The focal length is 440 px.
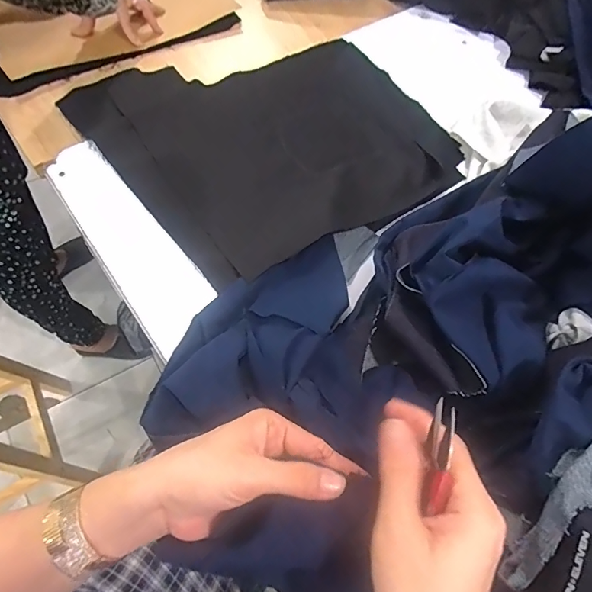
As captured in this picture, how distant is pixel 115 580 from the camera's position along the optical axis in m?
0.376

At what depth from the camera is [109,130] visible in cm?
59.9

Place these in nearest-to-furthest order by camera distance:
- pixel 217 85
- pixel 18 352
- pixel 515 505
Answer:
pixel 515 505, pixel 217 85, pixel 18 352

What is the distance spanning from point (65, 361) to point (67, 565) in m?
1.101

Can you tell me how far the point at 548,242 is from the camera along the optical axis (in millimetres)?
460

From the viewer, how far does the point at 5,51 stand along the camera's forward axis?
65.2 cm

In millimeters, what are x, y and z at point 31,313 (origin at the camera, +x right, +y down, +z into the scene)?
(-576, 37, 952)

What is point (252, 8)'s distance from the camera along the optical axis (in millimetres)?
778

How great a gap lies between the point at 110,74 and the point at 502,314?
0.665m

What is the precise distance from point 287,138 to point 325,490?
50.8 centimetres

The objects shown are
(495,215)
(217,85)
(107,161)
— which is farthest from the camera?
(217,85)

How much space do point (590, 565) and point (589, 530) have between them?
20 millimetres

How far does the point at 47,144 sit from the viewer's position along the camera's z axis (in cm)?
63.2

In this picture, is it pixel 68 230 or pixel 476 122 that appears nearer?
pixel 476 122

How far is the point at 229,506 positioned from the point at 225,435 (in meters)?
0.040

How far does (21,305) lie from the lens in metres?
0.927

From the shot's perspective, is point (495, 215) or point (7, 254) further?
point (7, 254)

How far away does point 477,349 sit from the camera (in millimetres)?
394

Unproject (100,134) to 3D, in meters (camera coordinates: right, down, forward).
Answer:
(-0.266, -0.220, 0.595)

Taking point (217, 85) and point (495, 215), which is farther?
point (217, 85)

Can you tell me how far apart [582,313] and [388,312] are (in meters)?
0.200

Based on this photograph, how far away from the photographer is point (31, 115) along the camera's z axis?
0.621 m

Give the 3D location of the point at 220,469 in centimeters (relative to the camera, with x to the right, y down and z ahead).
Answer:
(-4.2, 9.7, 24.5)
